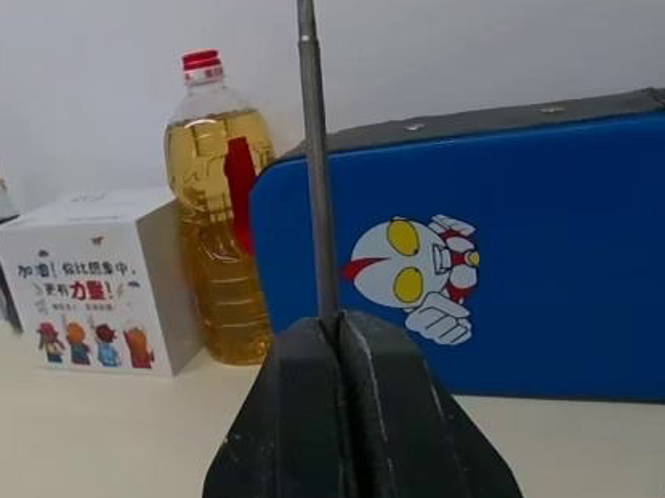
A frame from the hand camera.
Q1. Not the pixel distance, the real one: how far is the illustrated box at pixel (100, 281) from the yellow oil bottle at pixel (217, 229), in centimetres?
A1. 11.7 centimetres.

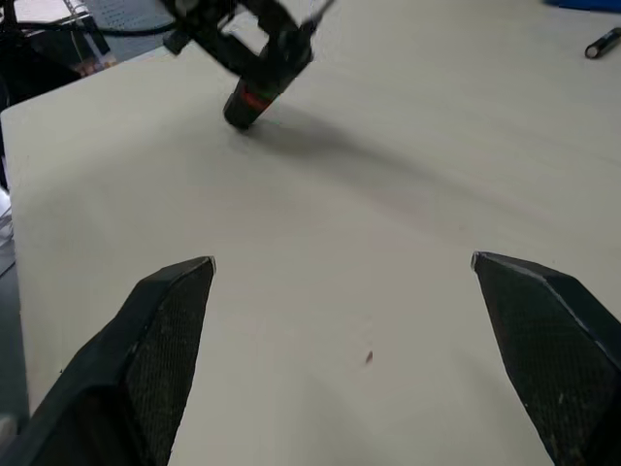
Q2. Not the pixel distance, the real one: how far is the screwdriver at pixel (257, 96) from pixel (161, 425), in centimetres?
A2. 29.4 centimetres.

